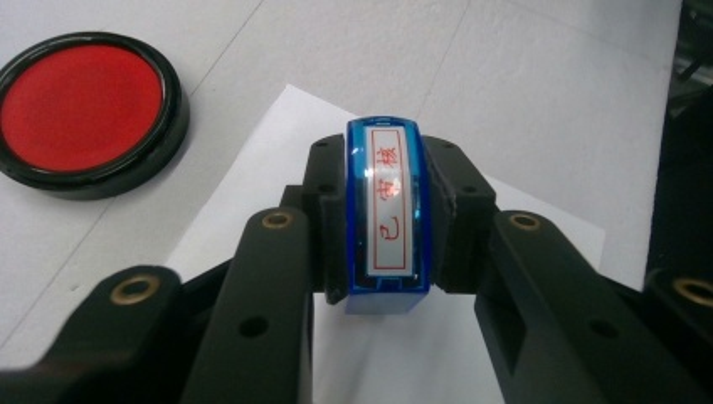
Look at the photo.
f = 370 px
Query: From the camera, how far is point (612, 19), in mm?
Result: 192mm.
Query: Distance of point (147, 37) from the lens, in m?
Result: 0.162m.
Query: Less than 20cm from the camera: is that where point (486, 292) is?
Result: Yes.
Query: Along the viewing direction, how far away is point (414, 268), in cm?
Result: 8.9cm.
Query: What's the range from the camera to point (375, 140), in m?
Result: 0.087m.
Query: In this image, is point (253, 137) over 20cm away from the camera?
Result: No.
